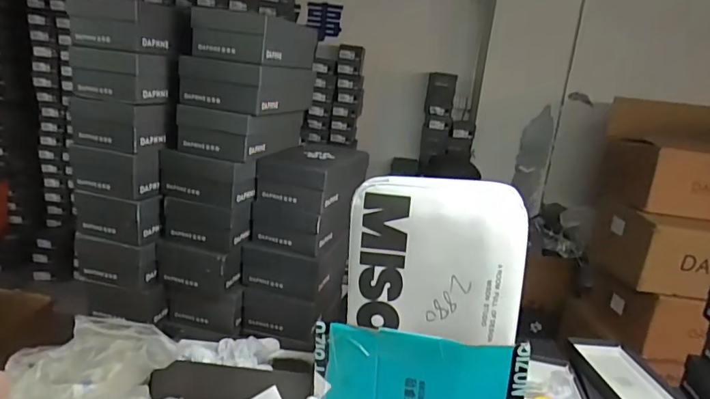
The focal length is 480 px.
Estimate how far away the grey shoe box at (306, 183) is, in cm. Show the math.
Endpoints: (256, 165), (365, 177)
True size: about 26.2 cm
Size in pixels = sqrt((365 - 256)^2 + (177 - 165)^2) = 110 px
Distance = focal length * true size / size in pixels = 480 * 26.2 / 110 = 114.3 cm
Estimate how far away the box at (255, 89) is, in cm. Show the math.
Endpoints: (179, 80), (313, 95)
True size: about 29.9 cm
Size in pixels = sqrt((313 - 179)^2 + (95 - 80)^2) = 135 px
Distance = focal length * true size / size in pixels = 480 * 29.9 / 135 = 106.3 cm
